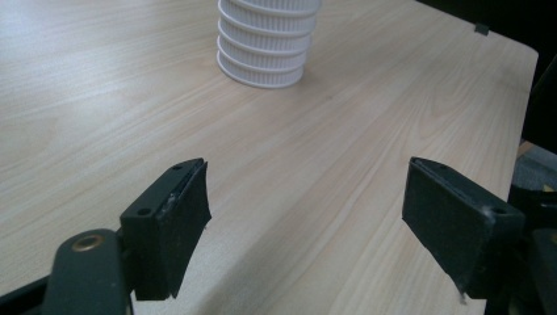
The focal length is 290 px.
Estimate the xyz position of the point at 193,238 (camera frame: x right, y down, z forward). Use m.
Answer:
(-0.027, 0.026, 0.091)

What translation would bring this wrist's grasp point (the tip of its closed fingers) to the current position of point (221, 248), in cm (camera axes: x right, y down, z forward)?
(-3.8, 3.8, 2.6)

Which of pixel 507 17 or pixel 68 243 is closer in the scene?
pixel 68 243

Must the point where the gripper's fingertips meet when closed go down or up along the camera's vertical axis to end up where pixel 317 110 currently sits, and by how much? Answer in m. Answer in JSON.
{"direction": "up", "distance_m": 0.043}

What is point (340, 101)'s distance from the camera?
24.3 cm

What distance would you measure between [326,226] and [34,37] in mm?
268

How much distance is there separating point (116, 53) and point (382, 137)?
0.741ft

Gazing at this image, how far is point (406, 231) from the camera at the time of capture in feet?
0.540

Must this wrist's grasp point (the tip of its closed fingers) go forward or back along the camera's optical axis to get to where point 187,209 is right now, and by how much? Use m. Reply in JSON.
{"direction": "back", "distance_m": 0.028}

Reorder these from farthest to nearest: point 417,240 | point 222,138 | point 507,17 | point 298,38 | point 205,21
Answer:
point 507,17
point 205,21
point 298,38
point 222,138
point 417,240

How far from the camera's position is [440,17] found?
473mm

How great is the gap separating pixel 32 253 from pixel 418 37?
1.479ft

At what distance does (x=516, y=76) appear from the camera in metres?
0.360

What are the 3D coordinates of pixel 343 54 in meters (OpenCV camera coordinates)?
(0.071, -0.111, 0.306)

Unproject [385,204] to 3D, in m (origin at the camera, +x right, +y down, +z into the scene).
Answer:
(0.067, 0.029, 0.176)

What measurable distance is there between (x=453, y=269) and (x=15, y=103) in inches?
9.52

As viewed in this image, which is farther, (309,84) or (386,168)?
(309,84)

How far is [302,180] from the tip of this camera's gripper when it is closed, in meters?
0.065

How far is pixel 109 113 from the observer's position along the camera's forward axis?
0.608ft

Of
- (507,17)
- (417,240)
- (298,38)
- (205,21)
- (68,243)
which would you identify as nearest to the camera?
(68,243)

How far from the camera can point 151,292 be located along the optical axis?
2.79 inches

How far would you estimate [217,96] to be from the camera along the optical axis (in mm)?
217

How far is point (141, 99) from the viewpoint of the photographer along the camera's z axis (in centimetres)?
20.0

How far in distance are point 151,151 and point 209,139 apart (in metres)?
0.036

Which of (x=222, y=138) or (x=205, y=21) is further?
(x=205, y=21)

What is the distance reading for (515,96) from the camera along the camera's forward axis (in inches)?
12.52

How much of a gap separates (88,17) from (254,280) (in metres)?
0.281
